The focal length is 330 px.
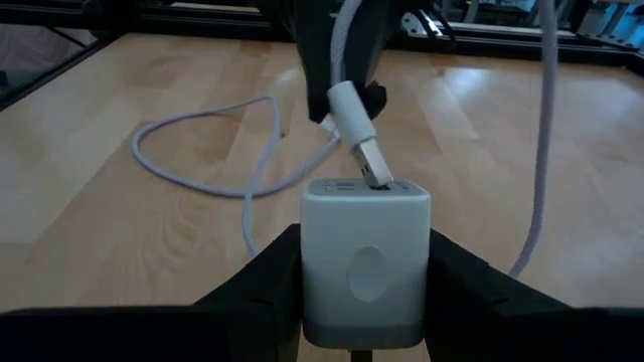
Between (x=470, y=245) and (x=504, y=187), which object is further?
(x=504, y=187)

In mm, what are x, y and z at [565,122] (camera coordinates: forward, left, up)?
(329, -246, 61)

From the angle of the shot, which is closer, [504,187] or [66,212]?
[66,212]

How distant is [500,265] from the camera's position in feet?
0.61

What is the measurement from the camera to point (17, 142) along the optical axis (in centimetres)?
24.9

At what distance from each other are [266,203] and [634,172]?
0.988 ft

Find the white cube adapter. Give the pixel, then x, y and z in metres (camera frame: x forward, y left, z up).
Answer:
[366, 255], at (0.077, -0.010, -0.018)

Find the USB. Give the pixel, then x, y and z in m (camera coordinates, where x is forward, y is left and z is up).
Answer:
(354, 128), at (0.080, -0.007, 0.013)

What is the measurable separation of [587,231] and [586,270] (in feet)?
0.12

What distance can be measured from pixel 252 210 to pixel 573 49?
52.5cm

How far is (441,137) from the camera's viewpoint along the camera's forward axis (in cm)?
29.3

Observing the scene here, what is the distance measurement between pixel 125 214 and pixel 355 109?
0.18 meters

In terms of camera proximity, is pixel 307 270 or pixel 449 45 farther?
pixel 449 45

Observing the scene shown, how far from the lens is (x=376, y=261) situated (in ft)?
0.25

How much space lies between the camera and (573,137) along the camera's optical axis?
0.31 metres

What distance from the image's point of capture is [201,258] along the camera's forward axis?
17.8 cm

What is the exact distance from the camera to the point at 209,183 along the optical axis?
22.8 centimetres

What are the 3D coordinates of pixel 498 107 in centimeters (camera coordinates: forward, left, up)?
(34.7, -18.7, 8.0)

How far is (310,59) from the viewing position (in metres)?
0.08
